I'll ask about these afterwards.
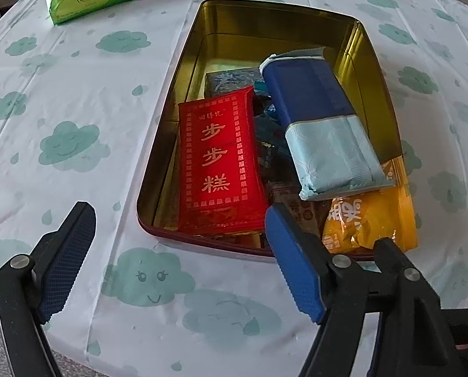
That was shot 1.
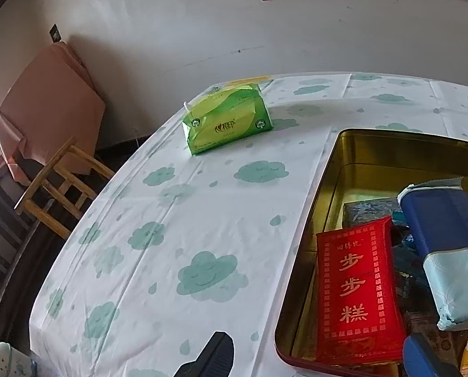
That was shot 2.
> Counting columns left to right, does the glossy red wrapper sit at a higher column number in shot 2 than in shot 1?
yes
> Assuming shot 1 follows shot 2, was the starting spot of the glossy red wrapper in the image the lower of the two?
yes
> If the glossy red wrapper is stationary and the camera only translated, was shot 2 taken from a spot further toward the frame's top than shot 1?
yes
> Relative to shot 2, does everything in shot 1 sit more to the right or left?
left
